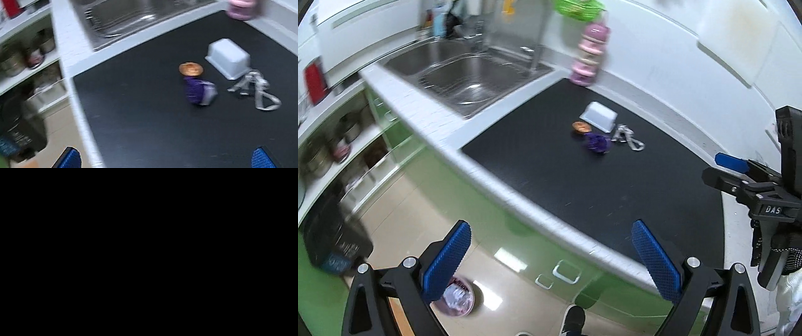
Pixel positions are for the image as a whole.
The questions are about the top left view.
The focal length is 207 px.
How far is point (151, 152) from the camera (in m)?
0.30
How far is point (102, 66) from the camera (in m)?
0.45
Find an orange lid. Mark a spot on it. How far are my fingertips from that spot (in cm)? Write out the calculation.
Where the fingertips would meet: pixel (169, 149), depth ≈ 12.9 cm
Orange lid: pixel (191, 68), depth ≈ 39.0 cm
Forward = object depth - fingertip depth = 39.0 - 12.9 = 26.1 cm
Right of the fingertips ≈ 4.4 cm
Down from the fingertips ≈ -8.2 cm
Distance = √(forward² + right² + down²) = √(26.1² + 4.4² + (-8.2)²) = 27.7 cm
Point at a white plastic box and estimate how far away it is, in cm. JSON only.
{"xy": [228, 58], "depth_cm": 36.1}
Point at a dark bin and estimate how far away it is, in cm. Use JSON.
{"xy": [13, 129], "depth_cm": 102.1}
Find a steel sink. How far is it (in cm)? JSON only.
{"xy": [128, 6], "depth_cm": 79.4}
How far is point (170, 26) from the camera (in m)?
0.52
